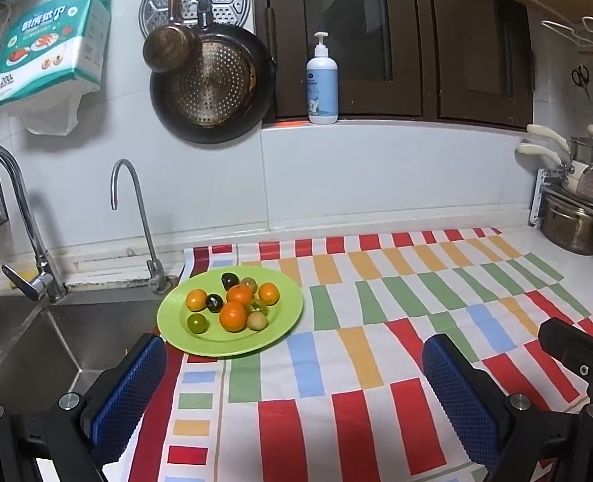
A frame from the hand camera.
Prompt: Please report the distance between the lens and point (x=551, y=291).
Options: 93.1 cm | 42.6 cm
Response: 42.6 cm

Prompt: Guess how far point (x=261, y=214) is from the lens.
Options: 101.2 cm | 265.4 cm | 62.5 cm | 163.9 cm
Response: 62.5 cm

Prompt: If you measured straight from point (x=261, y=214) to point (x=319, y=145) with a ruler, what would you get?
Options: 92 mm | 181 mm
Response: 181 mm

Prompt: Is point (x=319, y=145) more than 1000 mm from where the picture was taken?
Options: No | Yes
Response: No

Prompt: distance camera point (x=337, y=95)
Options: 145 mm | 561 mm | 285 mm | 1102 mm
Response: 561 mm

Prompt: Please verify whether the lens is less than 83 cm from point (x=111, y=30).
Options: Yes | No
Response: Yes

